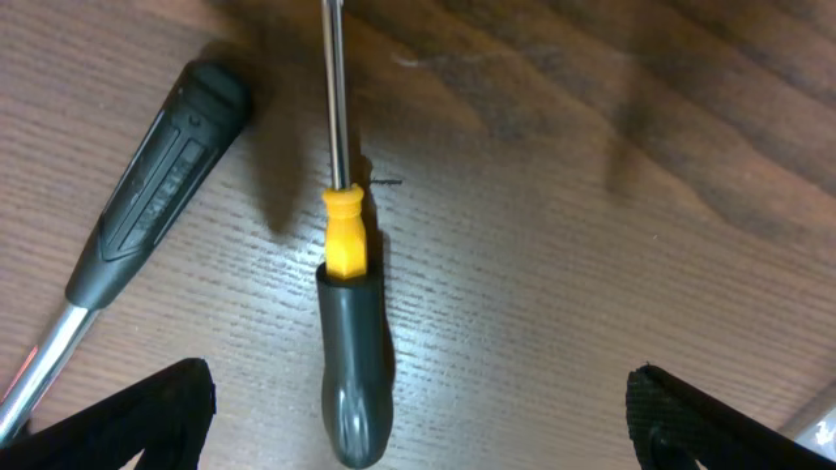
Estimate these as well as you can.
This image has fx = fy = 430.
Query: After rotating the frame by 180°, which direction from the black handle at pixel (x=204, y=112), left or right, would you look to find the shiny metal shaft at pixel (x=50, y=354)?
Result: right
Query: If the shiny metal shaft and the black handle swapped places, on which side of the black handle would the shiny metal shaft then be in the image, right or left?
Result: right
Query: If a horizontal line swept up the image from its bottom edge, which would it touch first, the black handle or the shiny metal shaft?
Result: the shiny metal shaft
